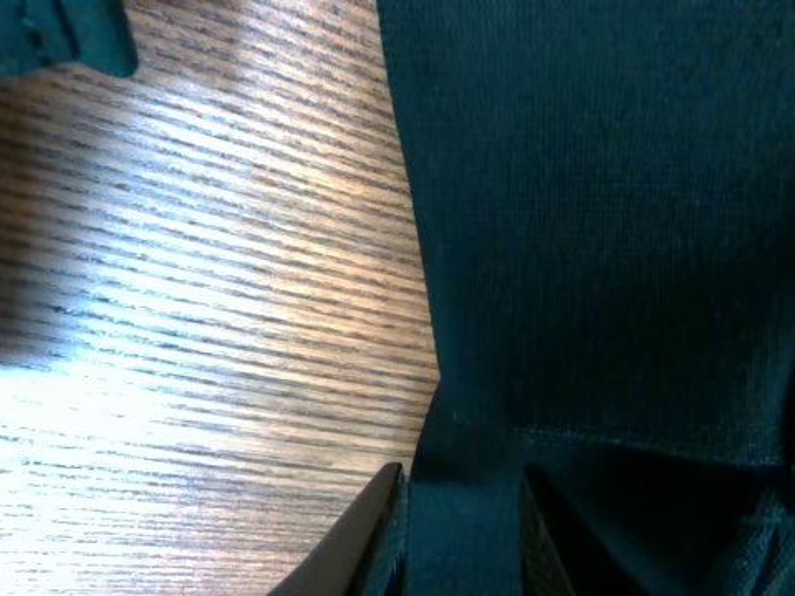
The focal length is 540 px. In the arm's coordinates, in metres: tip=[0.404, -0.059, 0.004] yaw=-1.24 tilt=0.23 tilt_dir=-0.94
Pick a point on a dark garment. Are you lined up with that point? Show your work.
Dark garment: pixel (5, 38)
Going straight down, the gripper lands at: (453, 461)
Error right in the image ~ -0.047 m
Error up in the image ~ 0.070 m
Image right, in the arm's axes = (cos(yaw), sin(yaw)) = (cos(-1.24), sin(-1.24)) = (0.325, -0.946)
Image up, in the arm's axes = (-sin(yaw), cos(yaw)) = (0.946, 0.325)
Move = error right * image right + error up * image up = -0.047 * (0.325, -0.946) + 0.070 * (0.946, 0.325) = (0.051, 0.067) m
New position = tip + move = (0.404, -0.059) + (0.051, 0.067) = (0.455, 0.008) m
Length of the move = sqrt(0.051**2 + 0.067**2) = 0.084 m
Lined up (within 0.02 m)? 0.084 >= 0.02, so no
